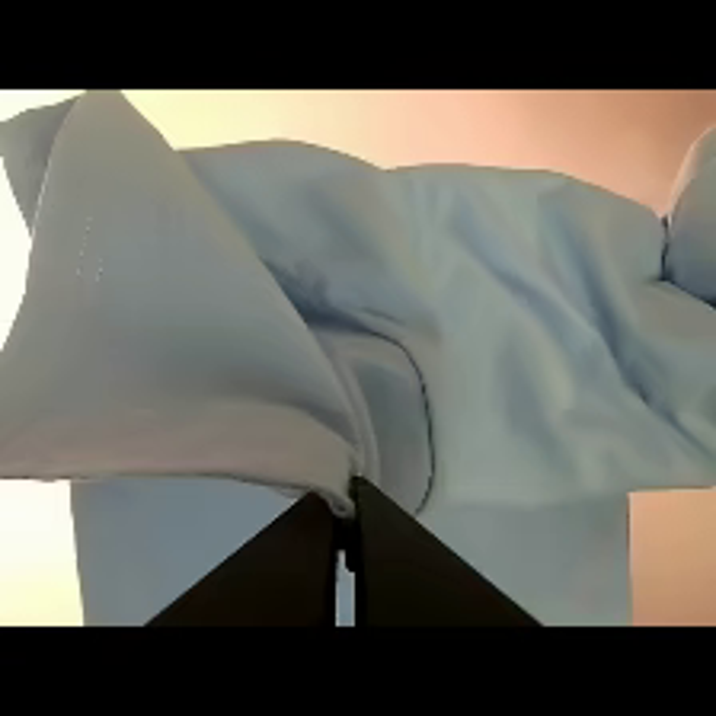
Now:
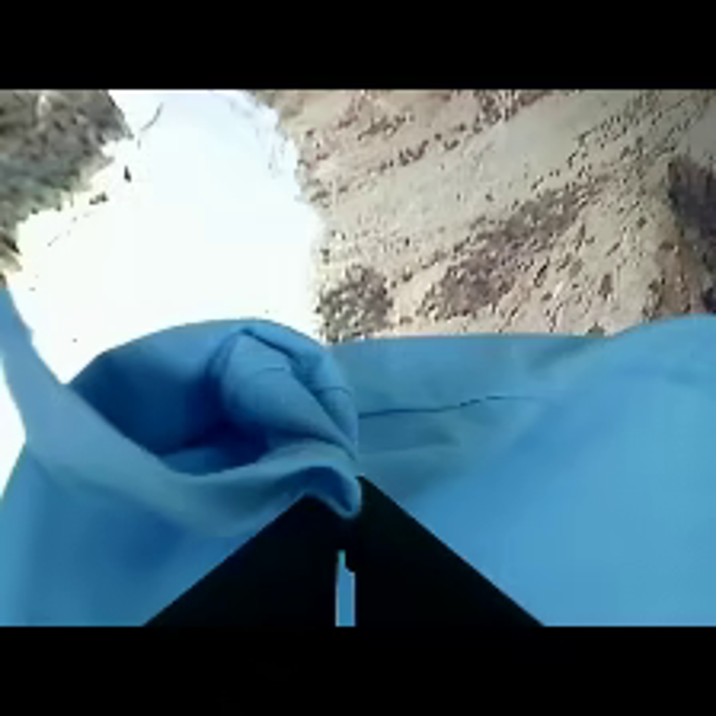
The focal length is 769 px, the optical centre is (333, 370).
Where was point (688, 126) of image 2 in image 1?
out of view
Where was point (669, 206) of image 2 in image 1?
out of view
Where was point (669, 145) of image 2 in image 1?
out of view
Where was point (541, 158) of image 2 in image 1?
out of view
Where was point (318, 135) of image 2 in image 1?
out of view
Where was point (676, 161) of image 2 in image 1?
out of view
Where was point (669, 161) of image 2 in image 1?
out of view
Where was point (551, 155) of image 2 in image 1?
out of view
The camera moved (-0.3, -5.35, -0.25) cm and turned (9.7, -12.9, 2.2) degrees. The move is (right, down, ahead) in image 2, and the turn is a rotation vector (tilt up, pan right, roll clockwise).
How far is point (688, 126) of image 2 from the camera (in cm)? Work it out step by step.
In image 1: out of view, so can't triangulate
Estimated depth ≈ 46.1 cm
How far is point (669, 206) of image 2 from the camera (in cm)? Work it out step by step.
In image 1: out of view, so can't triangulate
Estimated depth ≈ 44.8 cm
